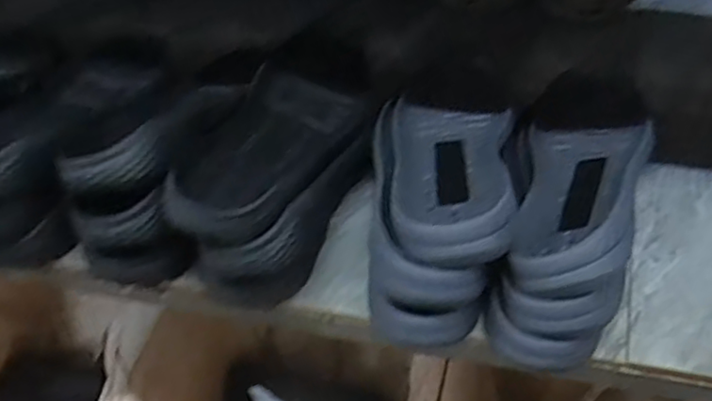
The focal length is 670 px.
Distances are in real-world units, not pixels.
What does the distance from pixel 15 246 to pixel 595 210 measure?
0.500 metres

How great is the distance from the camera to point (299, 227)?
0.537 meters

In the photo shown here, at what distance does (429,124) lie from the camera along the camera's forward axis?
0.641 meters

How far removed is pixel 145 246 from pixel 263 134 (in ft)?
0.458

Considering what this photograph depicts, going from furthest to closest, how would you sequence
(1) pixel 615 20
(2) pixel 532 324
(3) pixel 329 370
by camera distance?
1. (3) pixel 329 370
2. (1) pixel 615 20
3. (2) pixel 532 324

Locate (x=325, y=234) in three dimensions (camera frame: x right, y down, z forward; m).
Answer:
(-0.027, 0.033, 0.627)

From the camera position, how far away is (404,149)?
23.43 inches

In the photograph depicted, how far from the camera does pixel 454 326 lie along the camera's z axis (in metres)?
0.517

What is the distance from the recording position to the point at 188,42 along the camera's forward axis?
3.528 ft

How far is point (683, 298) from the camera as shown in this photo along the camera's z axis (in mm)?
538

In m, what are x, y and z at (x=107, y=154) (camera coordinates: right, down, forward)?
(-0.187, -0.033, 0.542)

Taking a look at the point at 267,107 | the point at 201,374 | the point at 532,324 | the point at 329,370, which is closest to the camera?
the point at 532,324

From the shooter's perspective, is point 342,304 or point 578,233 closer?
point 578,233

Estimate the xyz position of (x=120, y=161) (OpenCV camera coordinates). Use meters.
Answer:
(-0.178, -0.028, 0.540)

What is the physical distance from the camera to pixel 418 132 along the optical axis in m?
0.627

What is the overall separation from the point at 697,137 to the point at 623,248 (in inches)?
28.92

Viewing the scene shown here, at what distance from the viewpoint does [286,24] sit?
106.4 centimetres

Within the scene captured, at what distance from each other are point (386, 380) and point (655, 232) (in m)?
0.815

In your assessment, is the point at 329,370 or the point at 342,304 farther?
the point at 329,370

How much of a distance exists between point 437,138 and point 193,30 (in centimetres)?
58.4

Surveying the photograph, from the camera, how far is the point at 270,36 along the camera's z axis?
1.068m

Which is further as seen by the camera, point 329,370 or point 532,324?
point 329,370

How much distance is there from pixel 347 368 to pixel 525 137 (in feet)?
2.698
